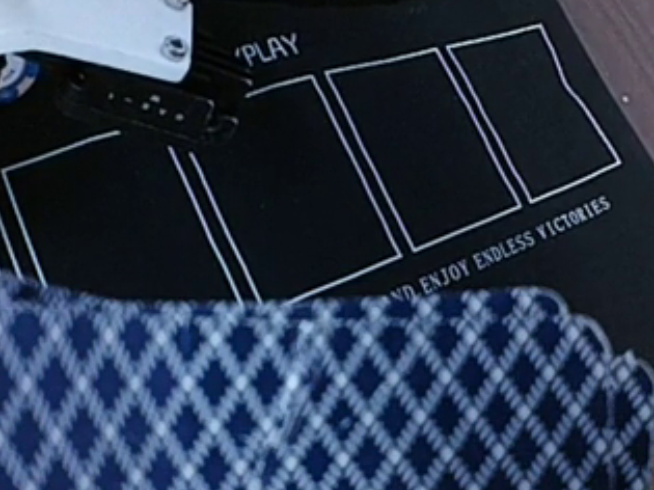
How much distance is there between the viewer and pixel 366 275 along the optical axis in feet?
0.990

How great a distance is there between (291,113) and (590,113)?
0.595ft

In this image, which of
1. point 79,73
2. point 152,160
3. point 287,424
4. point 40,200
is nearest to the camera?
point 287,424

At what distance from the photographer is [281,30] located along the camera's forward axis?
1.079 feet

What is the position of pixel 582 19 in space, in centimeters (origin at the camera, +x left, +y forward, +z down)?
(-16.7, 43.1, -15.2)

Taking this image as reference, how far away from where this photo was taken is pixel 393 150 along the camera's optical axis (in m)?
0.329

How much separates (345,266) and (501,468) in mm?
247

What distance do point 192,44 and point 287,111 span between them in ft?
0.413

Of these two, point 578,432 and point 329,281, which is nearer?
point 578,432

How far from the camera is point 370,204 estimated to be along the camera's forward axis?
315mm

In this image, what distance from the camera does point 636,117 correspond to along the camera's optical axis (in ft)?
1.365

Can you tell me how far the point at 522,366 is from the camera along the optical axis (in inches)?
2.15

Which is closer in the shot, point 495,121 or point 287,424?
point 287,424

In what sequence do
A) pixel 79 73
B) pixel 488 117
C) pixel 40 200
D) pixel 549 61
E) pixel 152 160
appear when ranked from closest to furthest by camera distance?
pixel 79 73, pixel 40 200, pixel 152 160, pixel 488 117, pixel 549 61

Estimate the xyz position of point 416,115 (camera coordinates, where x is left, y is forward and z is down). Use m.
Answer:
(-0.043, 0.341, -0.064)

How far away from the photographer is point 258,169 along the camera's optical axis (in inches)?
11.86

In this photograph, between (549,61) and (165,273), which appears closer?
(165,273)

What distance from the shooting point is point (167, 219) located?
0.915 ft

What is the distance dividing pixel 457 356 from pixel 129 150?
0.252m

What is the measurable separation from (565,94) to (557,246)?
0.316 ft

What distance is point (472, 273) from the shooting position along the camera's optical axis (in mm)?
322

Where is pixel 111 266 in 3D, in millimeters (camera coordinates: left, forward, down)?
(83, 264, 8)

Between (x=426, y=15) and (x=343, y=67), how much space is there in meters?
0.067
